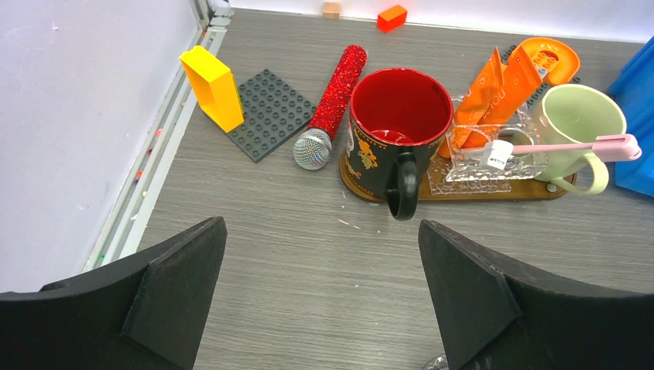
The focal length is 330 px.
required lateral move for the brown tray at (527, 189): right
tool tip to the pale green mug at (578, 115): 0.408m
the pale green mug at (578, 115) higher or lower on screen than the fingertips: higher
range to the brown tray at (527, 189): 0.415m
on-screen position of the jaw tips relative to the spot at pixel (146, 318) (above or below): above
